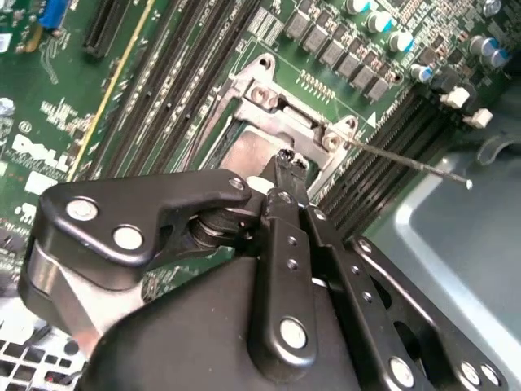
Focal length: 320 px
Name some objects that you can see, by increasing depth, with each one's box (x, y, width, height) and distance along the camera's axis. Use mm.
1. metal lever rod: [348, 138, 125, 52], 129 mm
2. black memory slot: [83, 0, 49, 59], 130 mm
3. black memory slot: [125, 0, 110, 176], 141 mm
4. silver capacitor: [366, 11, 26, 22], 144 mm
5. black memory slot: [106, 0, 100, 178], 146 mm
6. silver capacitor: [388, 32, 26, 20], 149 mm
7. green motherboard: [0, 0, 521, 274], 150 mm
8. white connector: [440, 86, 30, 23], 154 mm
9. black memory slot: [85, 0, 97, 179], 155 mm
10. silver capacitor: [469, 36, 30, 21], 155 mm
11. silver capacitor: [410, 64, 23, 19], 157 mm
12. black memory slot: [150, 0, 110, 174], 157 mm
13. silver capacitor: [480, 49, 30, 19], 158 mm
14. white connector: [463, 108, 30, 21], 162 mm
15. black memory slot: [320, 90, 137, 150], 180 mm

